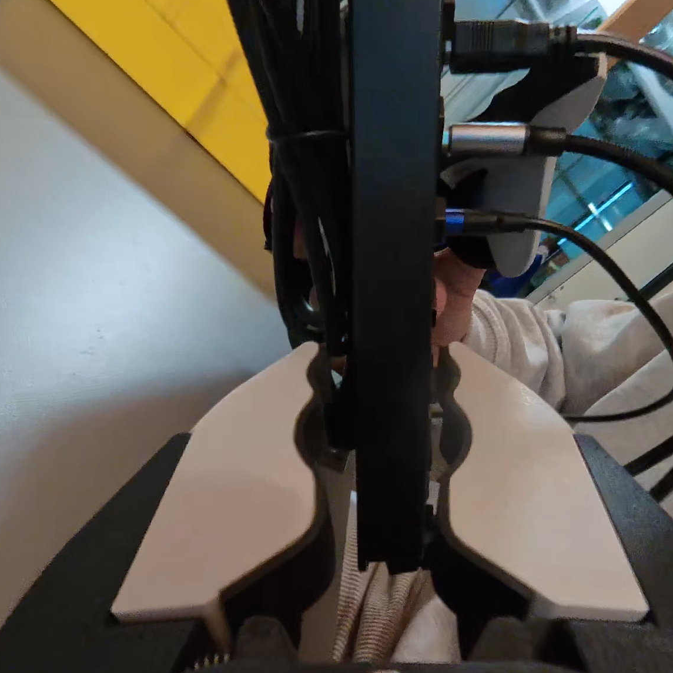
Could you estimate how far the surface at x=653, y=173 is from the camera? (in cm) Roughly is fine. 13 centimeters
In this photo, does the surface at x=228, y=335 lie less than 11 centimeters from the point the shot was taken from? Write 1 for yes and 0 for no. 0
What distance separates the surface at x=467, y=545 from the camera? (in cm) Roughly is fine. 7 centimeters
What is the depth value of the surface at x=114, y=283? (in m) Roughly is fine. 0.23 meters
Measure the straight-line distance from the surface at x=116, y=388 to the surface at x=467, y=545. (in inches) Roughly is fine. 6 inches
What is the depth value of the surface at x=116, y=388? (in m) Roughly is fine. 0.18 meters
